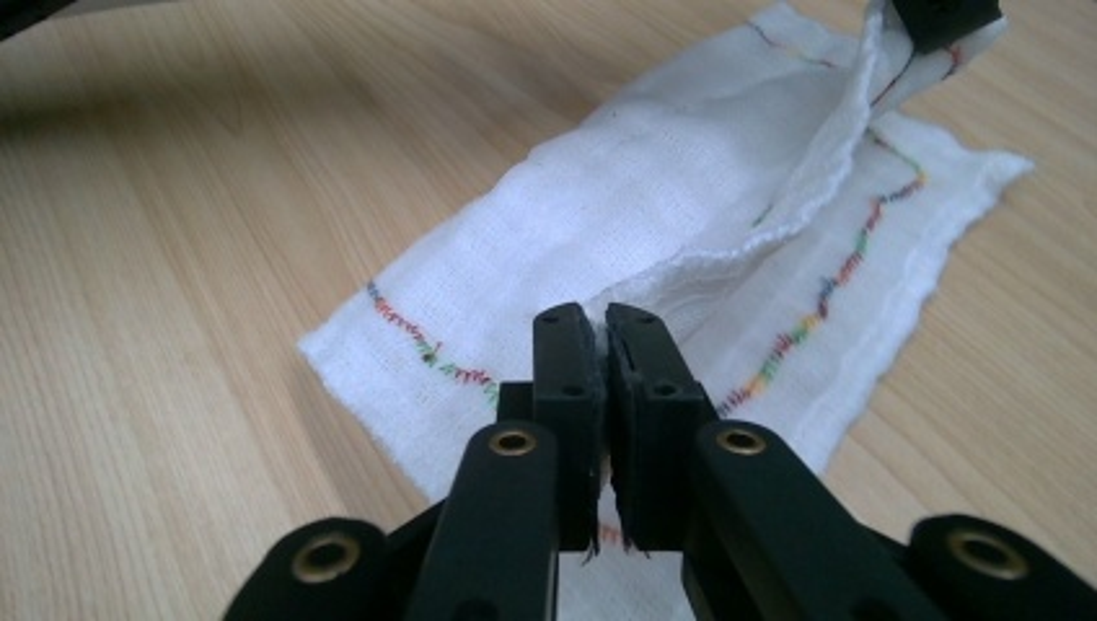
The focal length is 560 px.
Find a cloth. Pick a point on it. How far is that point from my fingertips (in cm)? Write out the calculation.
Where the fingertips would meet: at (592, 343), depth ≈ 11.2 cm
Cloth: at (749, 205), depth ≈ 21.8 cm
Ahead = object depth - fingertip depth = 21.8 - 11.2 = 10.6 cm
Right of the fingertips ≈ 6.9 cm
Down from the fingertips ≈ -4.7 cm
Distance = √(ahead² + right² + down²) = √(10.6² + 6.9² + (-4.7)²) = 13.5 cm
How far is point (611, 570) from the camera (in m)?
0.148
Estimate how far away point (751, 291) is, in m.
0.205
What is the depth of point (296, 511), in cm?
15.2
